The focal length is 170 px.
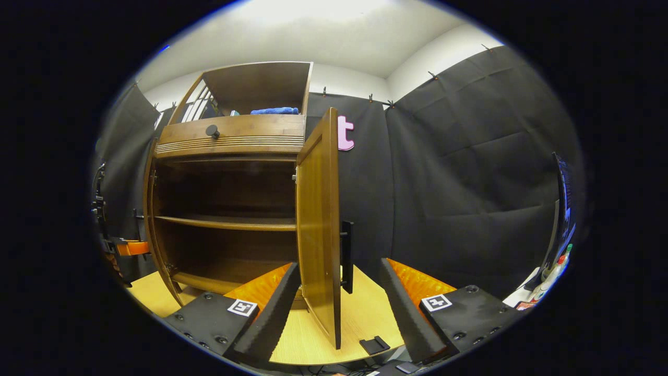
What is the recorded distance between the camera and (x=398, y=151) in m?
1.118

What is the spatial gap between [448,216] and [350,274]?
29.66 inches

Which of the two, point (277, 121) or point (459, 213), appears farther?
point (459, 213)

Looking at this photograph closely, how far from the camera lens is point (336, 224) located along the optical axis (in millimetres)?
207

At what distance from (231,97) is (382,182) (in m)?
1.188

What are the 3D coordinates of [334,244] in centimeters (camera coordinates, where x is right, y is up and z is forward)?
(-0.1, -7.7, 20.5)

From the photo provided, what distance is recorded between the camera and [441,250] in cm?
72.9

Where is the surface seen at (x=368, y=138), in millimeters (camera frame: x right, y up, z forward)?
(245, 450, 1162)

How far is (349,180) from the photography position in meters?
1.105

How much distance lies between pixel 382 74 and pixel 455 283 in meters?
3.132

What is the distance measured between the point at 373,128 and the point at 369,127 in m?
0.035

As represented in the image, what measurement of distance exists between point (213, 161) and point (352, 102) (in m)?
1.176

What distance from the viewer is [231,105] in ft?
2.458

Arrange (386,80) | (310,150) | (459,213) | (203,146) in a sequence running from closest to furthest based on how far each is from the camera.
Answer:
(310,150) → (203,146) → (459,213) → (386,80)

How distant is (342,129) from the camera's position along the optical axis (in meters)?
1.120

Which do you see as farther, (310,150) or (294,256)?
(294,256)

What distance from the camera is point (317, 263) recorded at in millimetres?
275

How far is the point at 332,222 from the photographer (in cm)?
20.6

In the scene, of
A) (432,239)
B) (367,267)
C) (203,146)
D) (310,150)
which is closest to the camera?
(310,150)

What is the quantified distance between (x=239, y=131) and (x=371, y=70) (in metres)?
2.701

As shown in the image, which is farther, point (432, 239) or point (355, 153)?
point (355, 153)

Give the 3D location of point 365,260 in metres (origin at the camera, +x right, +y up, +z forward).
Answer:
(0.210, -0.545, 1.065)

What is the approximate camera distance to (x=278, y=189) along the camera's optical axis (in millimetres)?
781
